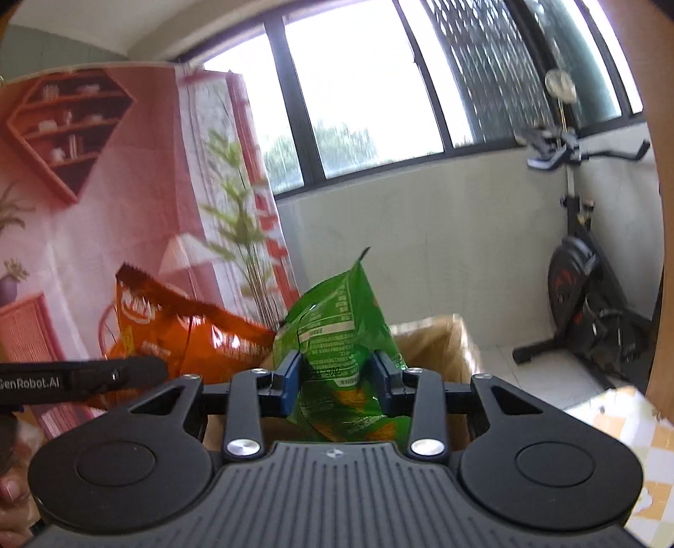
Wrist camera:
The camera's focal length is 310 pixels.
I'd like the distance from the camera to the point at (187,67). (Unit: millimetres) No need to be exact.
~1065 mm
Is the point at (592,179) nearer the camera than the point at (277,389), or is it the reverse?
the point at (277,389)
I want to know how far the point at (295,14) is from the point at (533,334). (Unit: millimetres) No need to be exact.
~2437 mm
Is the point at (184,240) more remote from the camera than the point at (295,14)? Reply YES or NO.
NO
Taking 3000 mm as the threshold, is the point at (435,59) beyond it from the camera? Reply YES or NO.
NO
